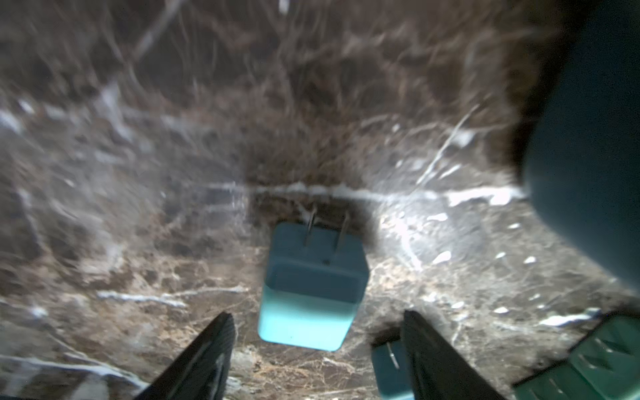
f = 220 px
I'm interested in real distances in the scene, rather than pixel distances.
The vector from the point at (280,94) to the point at (303,43) has a length of 0.017 metres.
The vector from the point at (290,14) to the point at (405,224) has a length of 0.089 metres.
The vector from the point at (265,101) to the point at (272,365) has a length of 0.148 metres.
The distance from the camera to the point at (405,224) exceeds that to the point at (265,101) by 0.021 metres.
Seen from the camera, the point at (280,94) lies at a depth of 0.082 metres.
Depth-wise, of the point at (272,365) and the point at (290,14), the nearer is the point at (290,14).
The point at (303,43) has a depth from the camera of 0.076 metres.
The camera sees the point at (432,73) at a depth of 0.079 metres.
